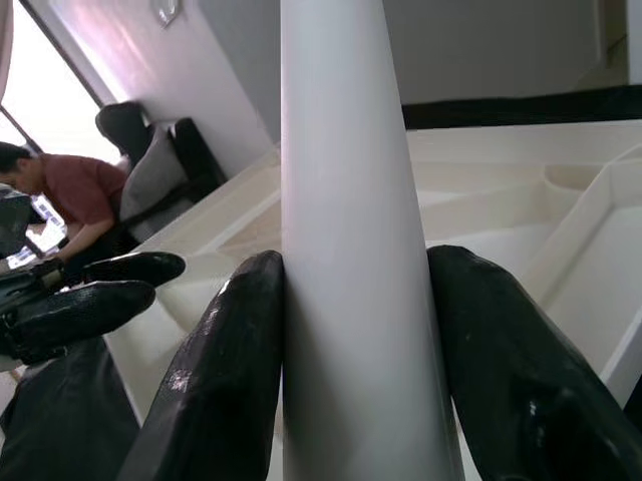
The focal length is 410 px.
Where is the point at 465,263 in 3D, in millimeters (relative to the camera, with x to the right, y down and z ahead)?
(27, 5, 77)

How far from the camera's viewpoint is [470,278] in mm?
72

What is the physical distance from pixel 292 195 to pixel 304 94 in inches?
1.00

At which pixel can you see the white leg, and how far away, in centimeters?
(350,252), 7.9 centimeters

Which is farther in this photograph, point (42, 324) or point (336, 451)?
point (42, 324)

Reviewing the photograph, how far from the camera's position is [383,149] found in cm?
9.0

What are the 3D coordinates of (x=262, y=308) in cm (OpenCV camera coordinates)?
(-1.0, 1.2, 6.9)

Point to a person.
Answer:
[70, 199]

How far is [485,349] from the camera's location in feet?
0.20

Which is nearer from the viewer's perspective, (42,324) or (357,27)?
(357,27)

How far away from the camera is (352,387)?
7.0cm

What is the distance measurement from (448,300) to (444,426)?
22 millimetres

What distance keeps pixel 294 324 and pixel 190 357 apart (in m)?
0.02

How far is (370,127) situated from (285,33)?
4.2 centimetres

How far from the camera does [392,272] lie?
0.08 metres

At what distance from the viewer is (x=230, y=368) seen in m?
0.06

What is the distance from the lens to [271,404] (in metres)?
0.07

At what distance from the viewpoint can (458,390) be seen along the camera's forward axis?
0.07 meters

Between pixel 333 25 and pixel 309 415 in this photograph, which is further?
pixel 333 25
